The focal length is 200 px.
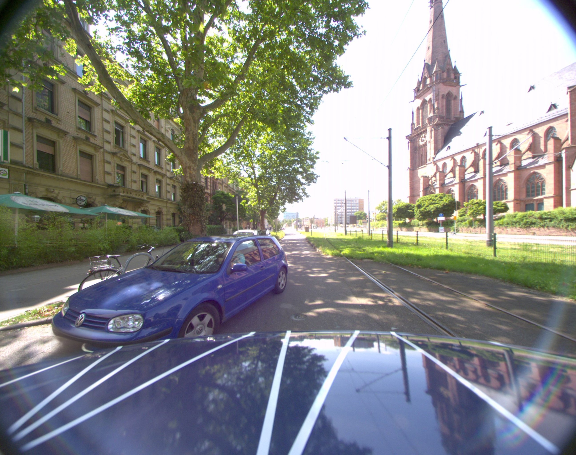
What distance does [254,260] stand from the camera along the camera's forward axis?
417 centimetres

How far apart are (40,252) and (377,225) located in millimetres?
73389

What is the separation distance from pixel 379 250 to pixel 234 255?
10.7 m

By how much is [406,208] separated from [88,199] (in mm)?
58001

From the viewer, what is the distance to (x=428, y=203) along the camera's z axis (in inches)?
1633

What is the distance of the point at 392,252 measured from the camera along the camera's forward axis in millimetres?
10779

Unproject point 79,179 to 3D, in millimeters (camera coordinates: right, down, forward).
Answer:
(-15248, -3631, 14709)

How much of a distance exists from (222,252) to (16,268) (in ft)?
29.5

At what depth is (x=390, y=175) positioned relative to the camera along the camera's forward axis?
12.4 metres

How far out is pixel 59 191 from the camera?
13.5 m

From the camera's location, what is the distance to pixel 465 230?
114 feet

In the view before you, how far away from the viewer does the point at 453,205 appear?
38.8m

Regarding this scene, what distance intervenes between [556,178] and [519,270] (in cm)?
4671

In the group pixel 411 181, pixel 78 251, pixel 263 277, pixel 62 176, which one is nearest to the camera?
pixel 263 277

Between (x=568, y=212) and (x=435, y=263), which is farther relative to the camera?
(x=568, y=212)

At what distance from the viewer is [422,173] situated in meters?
65.9

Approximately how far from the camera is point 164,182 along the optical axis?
81.3 ft

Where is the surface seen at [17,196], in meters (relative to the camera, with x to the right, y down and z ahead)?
(-12.43, -1.51, 9.27)

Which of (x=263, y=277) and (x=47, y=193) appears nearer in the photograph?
(x=263, y=277)

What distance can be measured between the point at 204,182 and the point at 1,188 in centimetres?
2640

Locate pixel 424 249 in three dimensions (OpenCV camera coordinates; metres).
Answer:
(8.30, 1.23, 12.42)

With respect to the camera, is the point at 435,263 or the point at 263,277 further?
the point at 435,263

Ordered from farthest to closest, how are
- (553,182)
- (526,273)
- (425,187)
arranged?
(425,187), (553,182), (526,273)
